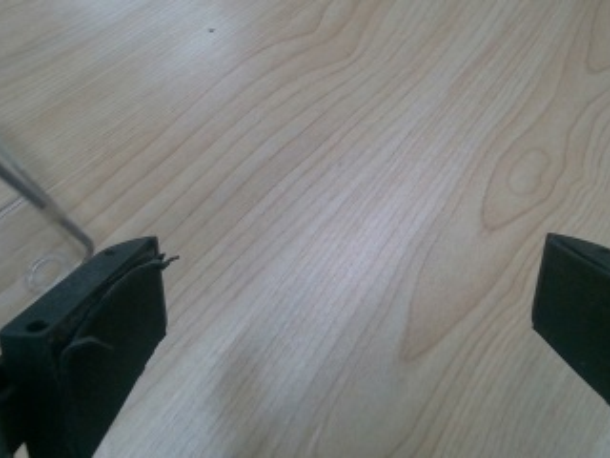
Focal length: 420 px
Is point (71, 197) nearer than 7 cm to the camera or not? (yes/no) no
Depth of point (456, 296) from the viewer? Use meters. 0.138
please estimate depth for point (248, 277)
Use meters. 0.145
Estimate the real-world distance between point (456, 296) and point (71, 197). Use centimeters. 15.0
